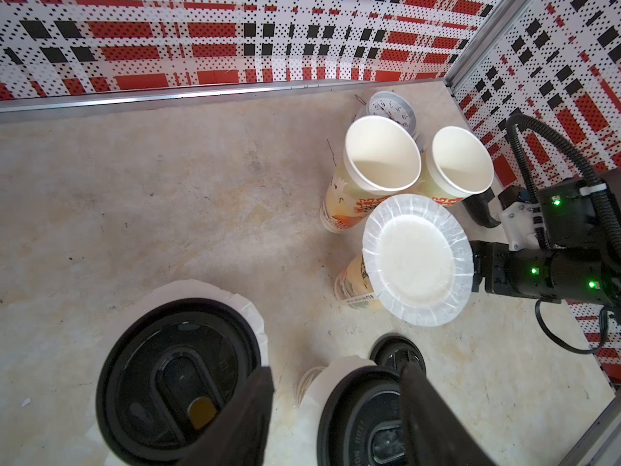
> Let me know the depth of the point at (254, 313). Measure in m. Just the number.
0.197
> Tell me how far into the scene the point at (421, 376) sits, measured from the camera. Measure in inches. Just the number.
3.2
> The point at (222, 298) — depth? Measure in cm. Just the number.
19.4
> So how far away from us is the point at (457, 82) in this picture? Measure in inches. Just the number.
25.2
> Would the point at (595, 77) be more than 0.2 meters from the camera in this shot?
Yep
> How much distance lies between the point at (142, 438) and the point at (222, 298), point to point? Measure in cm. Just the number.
7.9
